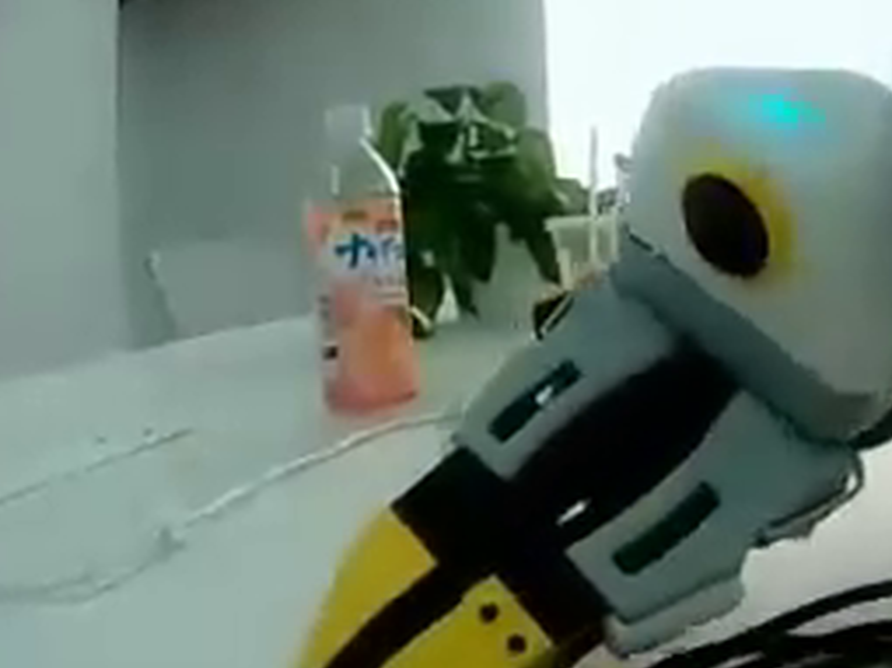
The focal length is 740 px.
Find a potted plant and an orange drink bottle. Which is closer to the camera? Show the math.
Potted plant: at (484, 187), depth ≈ 80.0 cm
Orange drink bottle: at (362, 309), depth ≈ 44.9 cm
Depths: 44.9 < 80.0
Closer: orange drink bottle
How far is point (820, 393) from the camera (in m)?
0.14
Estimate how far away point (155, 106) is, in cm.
317.0
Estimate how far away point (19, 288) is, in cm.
211.6
